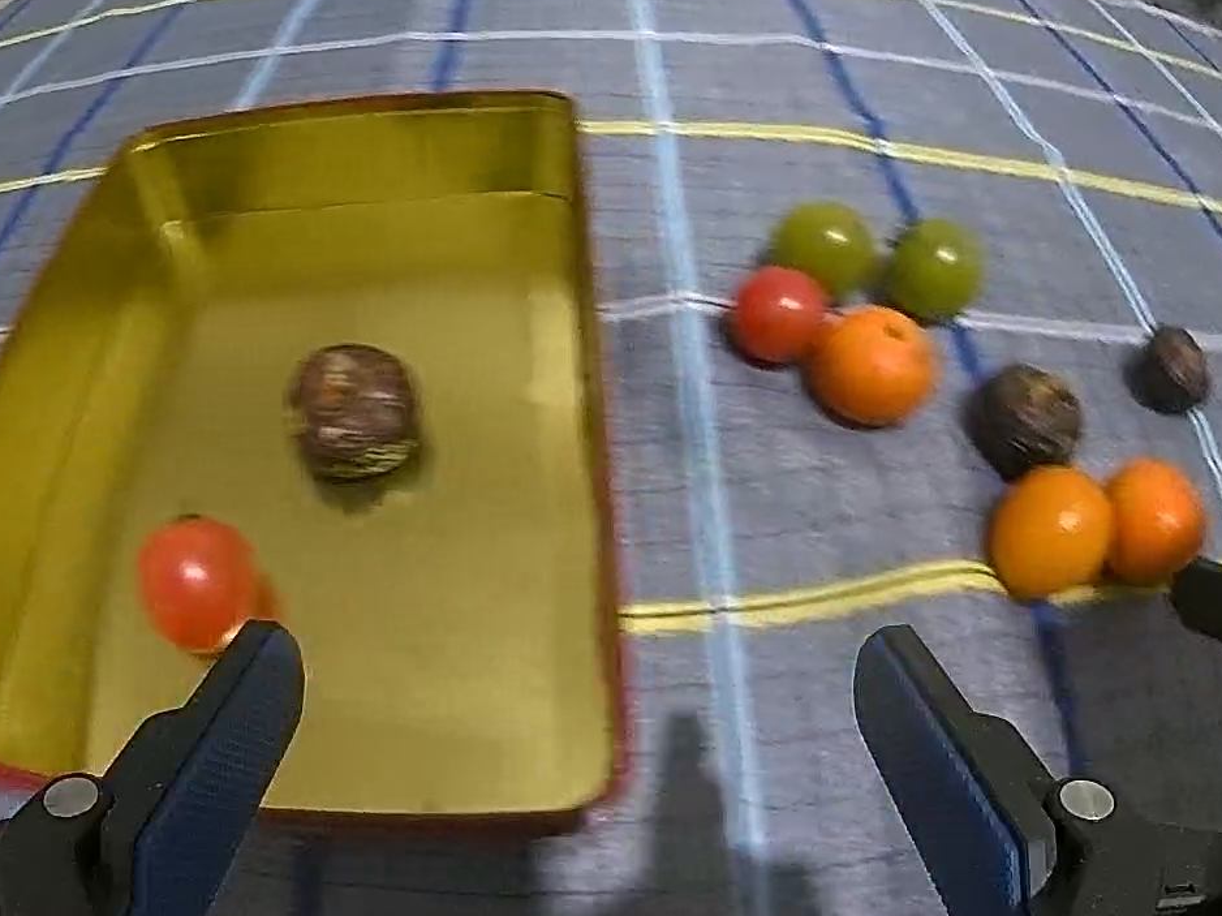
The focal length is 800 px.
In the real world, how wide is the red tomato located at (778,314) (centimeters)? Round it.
About 3 centimeters.

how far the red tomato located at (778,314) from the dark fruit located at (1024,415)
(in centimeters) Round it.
About 8 centimeters.

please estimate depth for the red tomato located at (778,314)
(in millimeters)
About 238 millimeters.

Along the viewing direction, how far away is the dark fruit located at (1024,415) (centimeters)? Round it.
About 21 centimeters.

